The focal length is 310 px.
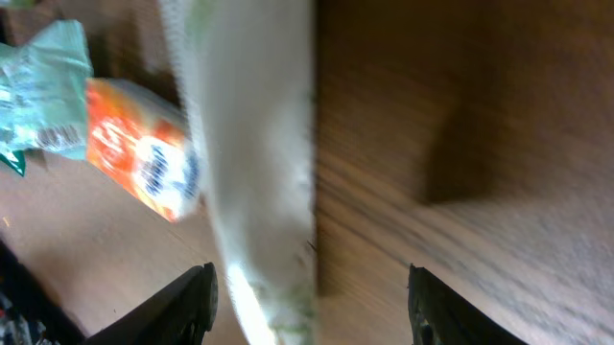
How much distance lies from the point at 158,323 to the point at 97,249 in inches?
10.44

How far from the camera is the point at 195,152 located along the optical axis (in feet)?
0.498

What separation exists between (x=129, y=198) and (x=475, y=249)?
22.2cm

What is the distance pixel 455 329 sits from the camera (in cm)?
6.6

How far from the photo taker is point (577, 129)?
0.290 ft

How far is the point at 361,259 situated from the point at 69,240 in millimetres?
310

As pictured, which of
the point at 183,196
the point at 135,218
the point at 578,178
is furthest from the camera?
the point at 135,218

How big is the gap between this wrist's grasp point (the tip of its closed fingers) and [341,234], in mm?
47

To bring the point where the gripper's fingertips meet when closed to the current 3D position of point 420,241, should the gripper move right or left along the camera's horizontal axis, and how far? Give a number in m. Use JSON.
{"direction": "right", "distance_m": 0.045}

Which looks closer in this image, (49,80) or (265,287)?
(265,287)

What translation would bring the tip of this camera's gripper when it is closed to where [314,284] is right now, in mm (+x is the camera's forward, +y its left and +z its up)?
(56, -5, -20)

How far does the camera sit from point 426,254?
0.120 meters

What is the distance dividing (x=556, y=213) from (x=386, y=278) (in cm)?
6.6

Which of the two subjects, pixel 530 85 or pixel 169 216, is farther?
pixel 169 216

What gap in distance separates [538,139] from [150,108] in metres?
0.161

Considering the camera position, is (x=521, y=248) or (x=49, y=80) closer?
(x=521, y=248)

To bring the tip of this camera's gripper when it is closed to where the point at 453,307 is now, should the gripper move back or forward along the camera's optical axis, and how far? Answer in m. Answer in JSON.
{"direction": "back", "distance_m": 0.026}

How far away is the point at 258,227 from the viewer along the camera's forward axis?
13.0 centimetres

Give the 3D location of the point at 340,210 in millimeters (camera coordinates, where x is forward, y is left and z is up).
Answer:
(136, -16, -17)

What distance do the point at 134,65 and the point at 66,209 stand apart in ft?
0.623

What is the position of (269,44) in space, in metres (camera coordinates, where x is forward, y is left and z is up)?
(0.112, 0.013, 0.046)

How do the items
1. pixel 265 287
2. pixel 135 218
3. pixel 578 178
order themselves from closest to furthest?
1. pixel 578 178
2. pixel 265 287
3. pixel 135 218

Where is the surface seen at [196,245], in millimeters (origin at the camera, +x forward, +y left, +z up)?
(198, 69, -48)

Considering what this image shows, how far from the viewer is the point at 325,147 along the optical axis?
13.2 cm

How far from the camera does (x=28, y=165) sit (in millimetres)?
313

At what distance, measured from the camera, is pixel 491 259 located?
0.109 m

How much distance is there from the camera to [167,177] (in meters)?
0.151
